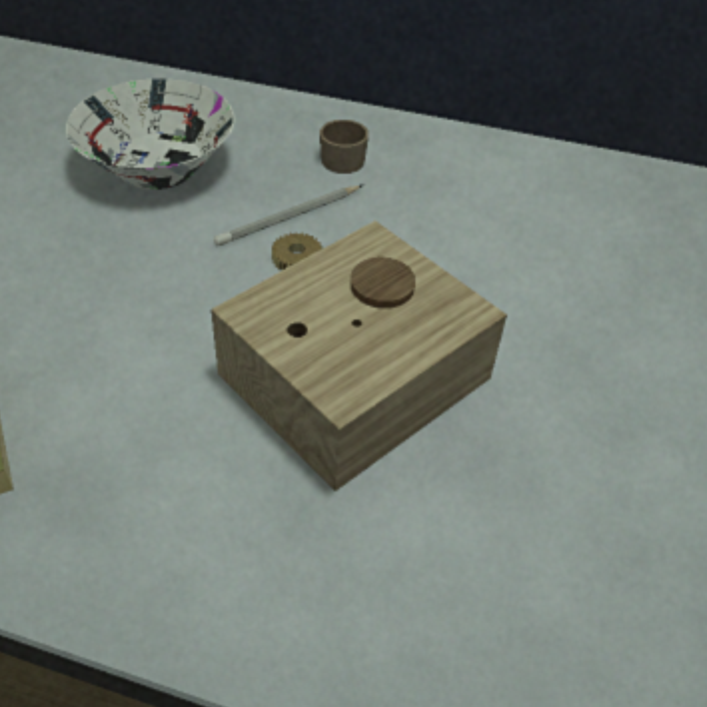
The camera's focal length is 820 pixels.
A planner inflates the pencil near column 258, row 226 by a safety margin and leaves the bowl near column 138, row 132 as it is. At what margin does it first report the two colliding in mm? 57
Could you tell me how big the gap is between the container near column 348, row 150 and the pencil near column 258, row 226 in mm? 22
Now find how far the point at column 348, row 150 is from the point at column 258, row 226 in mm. 100
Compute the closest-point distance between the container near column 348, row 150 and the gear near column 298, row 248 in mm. 89
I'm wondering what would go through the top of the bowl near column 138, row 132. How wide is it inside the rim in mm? 124
